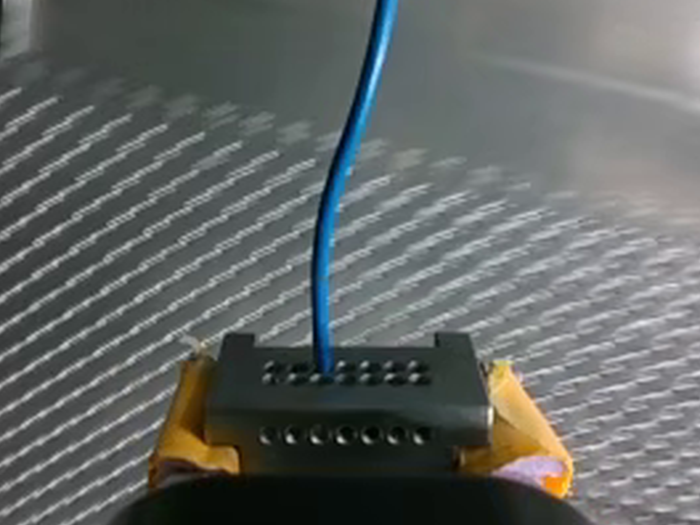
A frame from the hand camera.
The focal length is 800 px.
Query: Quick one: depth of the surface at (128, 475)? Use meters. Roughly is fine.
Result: Maybe 0.50 meters.
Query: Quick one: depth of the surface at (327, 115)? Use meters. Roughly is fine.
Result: Maybe 0.40 meters.
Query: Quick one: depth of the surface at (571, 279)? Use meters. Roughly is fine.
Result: Maybe 0.42 meters.
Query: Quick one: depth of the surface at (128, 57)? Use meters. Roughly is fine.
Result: Maybe 0.40 meters.
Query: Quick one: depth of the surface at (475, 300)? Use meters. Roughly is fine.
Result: Maybe 0.43 meters.
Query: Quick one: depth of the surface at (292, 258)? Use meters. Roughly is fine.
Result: Maybe 0.43 meters.
